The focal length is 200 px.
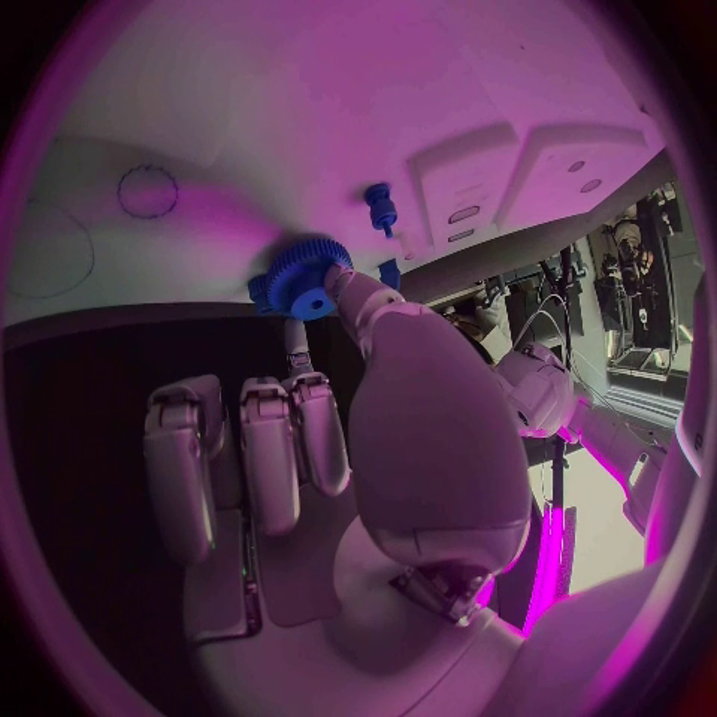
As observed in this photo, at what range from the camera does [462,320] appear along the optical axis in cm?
180.2

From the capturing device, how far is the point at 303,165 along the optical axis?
64 mm

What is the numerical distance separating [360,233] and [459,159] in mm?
76

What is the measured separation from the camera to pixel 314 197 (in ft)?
0.28

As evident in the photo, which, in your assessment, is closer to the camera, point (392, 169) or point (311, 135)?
point (311, 135)

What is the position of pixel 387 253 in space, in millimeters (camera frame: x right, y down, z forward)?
(31, -76, 172)

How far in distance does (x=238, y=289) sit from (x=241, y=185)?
94mm

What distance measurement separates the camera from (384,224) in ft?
0.30

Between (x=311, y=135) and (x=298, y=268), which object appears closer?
(x=311, y=135)

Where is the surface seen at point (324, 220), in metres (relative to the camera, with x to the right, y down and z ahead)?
(-0.016, -0.063, 0.104)

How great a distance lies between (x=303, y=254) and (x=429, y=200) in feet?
0.26

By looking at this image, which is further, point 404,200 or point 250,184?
point 404,200

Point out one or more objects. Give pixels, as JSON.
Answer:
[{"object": "white plate", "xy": [299, 90]}]

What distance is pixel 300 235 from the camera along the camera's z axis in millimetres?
110

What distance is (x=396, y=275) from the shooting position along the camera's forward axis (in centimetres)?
19.2

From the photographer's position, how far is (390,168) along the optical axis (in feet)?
0.25

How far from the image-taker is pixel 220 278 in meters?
0.12
